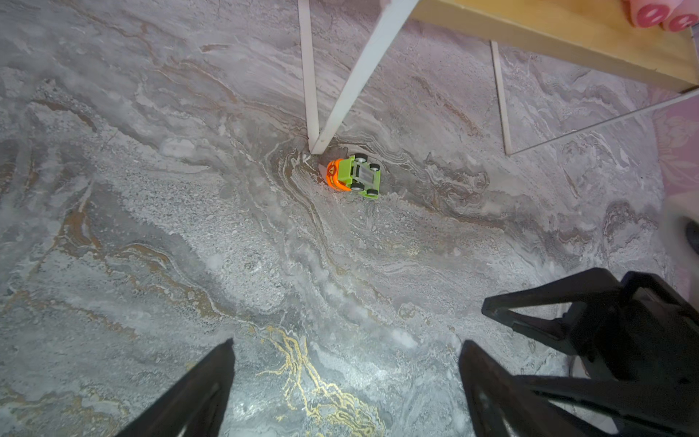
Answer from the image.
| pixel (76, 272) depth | 0.172 metres |
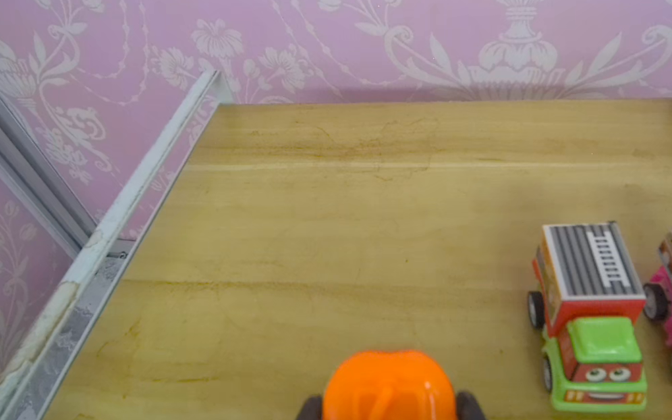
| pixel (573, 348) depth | 0.140 metres |
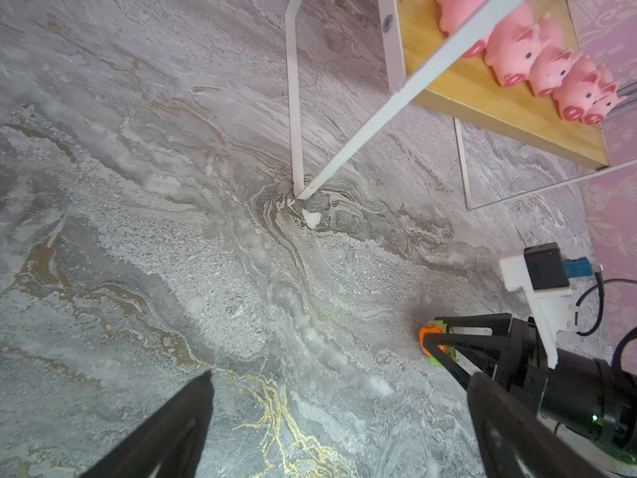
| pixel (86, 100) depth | 0.214 metres |
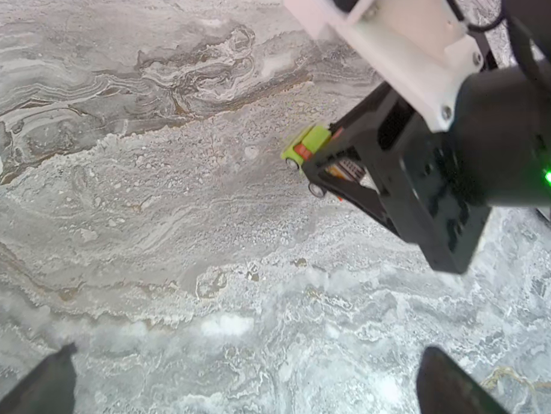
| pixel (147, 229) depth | 0.270 metres |
